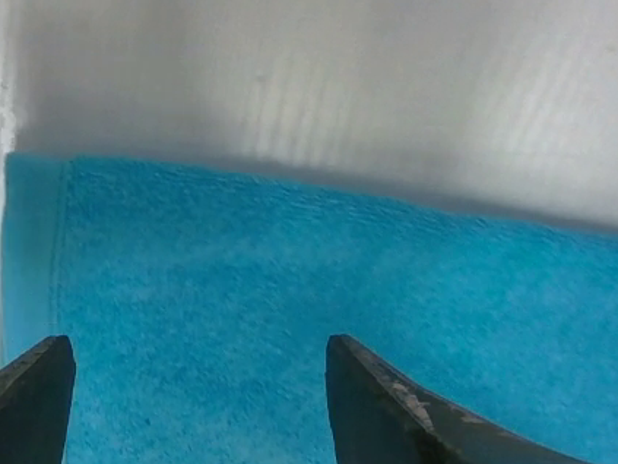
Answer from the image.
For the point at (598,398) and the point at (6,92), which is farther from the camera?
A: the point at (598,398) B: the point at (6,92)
A: the point at (598,398)
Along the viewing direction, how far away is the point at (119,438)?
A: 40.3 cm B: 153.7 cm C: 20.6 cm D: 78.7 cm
C: 20.6 cm
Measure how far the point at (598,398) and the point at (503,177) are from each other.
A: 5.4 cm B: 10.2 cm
B: 10.2 cm
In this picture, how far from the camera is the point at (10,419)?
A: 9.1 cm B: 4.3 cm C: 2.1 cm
A: 9.1 cm
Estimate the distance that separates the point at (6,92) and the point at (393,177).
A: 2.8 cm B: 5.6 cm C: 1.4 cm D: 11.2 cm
D: 11.2 cm
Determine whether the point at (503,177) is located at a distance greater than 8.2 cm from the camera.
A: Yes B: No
A: Yes
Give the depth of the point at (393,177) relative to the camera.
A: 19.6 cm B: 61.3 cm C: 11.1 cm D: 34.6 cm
A: 19.6 cm
